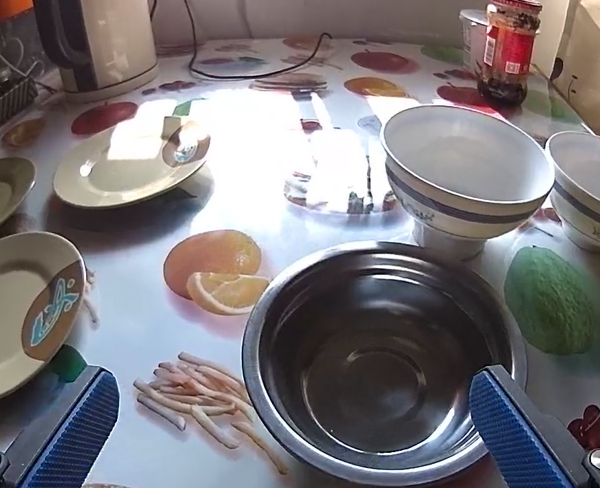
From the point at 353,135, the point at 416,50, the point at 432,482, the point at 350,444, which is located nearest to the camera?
the point at 432,482

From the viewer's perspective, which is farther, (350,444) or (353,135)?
(353,135)

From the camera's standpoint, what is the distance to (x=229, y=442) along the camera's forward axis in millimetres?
185

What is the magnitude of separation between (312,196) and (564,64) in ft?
1.682

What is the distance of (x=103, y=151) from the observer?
36.8cm

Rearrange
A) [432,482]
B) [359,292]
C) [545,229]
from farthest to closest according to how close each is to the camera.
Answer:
[545,229] → [359,292] → [432,482]

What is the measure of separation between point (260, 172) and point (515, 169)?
200mm

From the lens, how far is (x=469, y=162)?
0.273 m

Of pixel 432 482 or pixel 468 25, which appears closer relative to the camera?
pixel 432 482

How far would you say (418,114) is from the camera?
0.894 ft

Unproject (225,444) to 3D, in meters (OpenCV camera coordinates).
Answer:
(-0.035, 0.096, 0.183)

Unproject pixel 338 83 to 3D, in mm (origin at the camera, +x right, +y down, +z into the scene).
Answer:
(48, -196, 490)

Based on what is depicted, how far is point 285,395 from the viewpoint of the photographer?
0.181m

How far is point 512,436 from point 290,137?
1.127ft

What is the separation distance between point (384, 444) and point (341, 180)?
0.211 metres

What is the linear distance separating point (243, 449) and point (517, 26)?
48.0 cm

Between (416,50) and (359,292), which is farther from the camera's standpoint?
(416,50)

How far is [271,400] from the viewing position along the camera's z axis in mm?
163

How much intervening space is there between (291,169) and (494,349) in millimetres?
225

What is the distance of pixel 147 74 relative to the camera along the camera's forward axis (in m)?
0.523

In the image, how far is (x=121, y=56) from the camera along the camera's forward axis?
18.95 inches

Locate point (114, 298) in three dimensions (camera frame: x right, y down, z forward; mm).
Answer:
(-119, 35, 252)

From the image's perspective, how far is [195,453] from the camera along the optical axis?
7.07 inches
